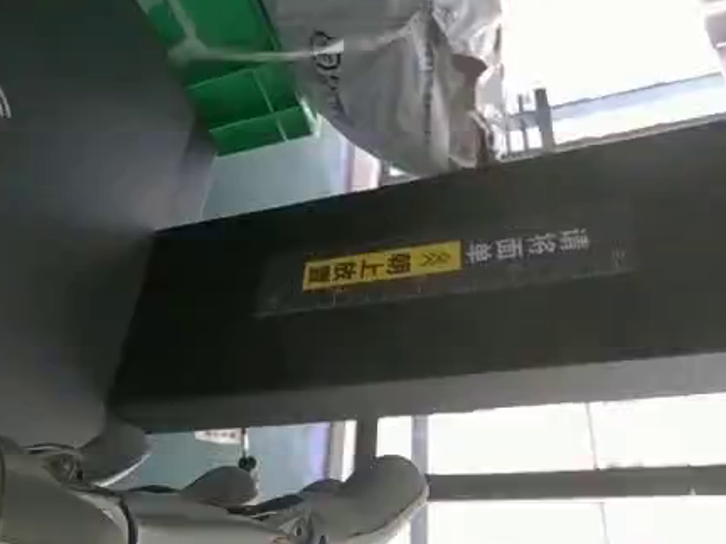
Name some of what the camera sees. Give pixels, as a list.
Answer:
- parcel [366, 7]

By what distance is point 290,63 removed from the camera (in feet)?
1.867

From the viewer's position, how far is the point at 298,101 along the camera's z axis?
2.016 feet

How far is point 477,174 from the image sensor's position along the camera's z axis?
1.474 feet

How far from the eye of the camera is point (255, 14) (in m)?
0.544
